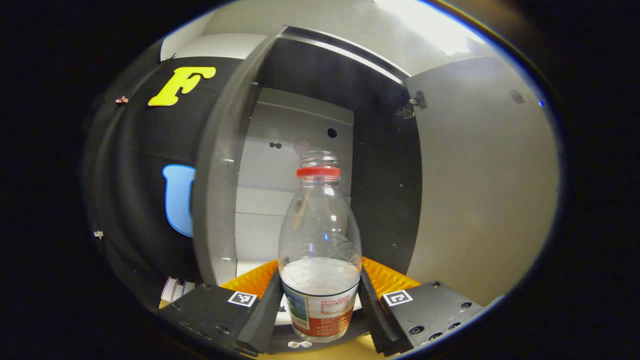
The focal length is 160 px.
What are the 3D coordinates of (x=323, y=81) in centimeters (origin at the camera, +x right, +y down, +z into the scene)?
(1.3, -32.7, 37.3)

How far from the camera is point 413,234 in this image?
28.7 centimetres

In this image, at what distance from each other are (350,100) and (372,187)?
34.3 cm

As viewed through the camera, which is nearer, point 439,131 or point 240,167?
point 439,131

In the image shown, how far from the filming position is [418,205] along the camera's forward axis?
288mm

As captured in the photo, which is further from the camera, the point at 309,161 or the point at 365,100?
the point at 365,100

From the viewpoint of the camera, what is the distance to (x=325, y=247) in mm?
94

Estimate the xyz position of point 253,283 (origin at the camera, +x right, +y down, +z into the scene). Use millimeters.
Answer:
(-49, 86, 90)

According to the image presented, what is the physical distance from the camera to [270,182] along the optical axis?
440 millimetres

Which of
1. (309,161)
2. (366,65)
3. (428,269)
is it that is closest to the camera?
(309,161)

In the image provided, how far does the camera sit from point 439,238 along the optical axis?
22.0 centimetres

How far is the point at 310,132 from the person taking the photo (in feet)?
1.65

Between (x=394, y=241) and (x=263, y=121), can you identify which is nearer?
(x=394, y=241)

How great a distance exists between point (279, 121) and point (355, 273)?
49.5 centimetres

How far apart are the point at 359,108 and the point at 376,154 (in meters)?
0.24

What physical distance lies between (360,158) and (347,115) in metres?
0.21

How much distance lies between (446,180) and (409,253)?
0.640 ft

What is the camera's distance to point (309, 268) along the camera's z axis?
0.300ft

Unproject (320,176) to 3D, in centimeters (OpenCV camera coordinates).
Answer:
(0.1, -0.5, 10.6)

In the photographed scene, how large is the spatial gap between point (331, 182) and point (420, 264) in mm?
309

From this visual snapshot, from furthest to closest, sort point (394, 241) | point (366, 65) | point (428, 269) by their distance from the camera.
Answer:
point (394, 241) → point (366, 65) → point (428, 269)

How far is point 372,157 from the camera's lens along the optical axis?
462 millimetres

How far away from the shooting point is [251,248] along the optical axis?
40.4 centimetres
